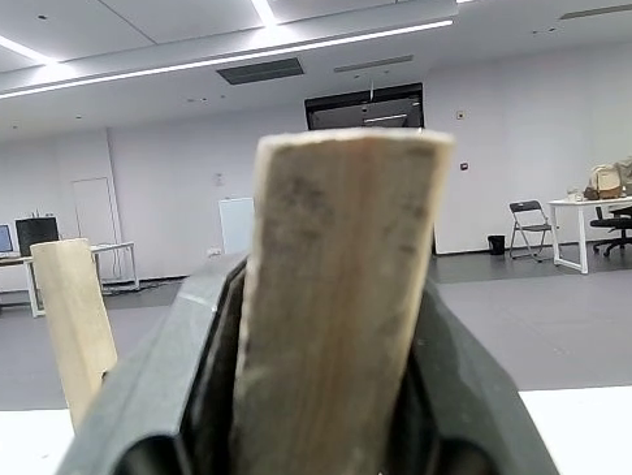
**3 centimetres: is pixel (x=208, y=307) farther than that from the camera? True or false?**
true

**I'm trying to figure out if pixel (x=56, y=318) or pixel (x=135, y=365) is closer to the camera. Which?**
pixel (x=135, y=365)

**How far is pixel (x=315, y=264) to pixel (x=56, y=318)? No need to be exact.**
36 centimetres

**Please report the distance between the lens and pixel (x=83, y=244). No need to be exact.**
33 centimetres

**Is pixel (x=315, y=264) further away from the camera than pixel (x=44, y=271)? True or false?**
false

